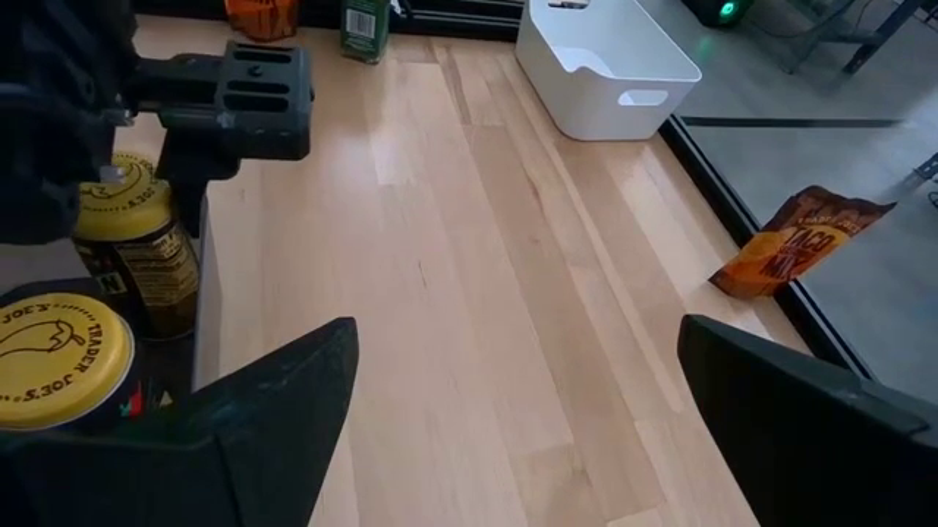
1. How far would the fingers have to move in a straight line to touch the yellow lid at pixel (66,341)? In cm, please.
16.7 cm.
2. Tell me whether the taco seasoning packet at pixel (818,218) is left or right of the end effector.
Right.
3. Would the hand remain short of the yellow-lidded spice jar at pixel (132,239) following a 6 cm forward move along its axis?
Yes.
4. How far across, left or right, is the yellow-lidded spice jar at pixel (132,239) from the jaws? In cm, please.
Left by 16.4 cm.
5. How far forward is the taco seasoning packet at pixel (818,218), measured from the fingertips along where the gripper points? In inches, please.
9.6 in.
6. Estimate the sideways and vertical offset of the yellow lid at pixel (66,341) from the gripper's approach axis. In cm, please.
Left by 15.6 cm, down by 3.1 cm.
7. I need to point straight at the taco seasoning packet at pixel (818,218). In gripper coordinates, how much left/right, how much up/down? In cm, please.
Right by 25.0 cm, down by 3.8 cm.
